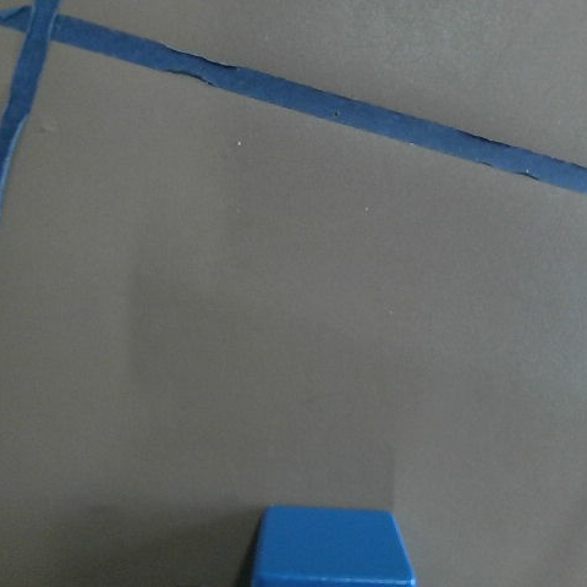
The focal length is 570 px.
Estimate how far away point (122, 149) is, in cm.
21.1
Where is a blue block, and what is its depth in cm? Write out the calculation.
Position in the image: (313, 559)
Edges: (258, 546), (402, 546)
Size in the image = 402 - 258 = 144 px
Real size ≈ 4.9 cm
Depth = focal length · real size / size in the image = 570 · 4.9 / 144 = 19.4 cm
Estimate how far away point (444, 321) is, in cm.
21.7
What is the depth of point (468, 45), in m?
0.213
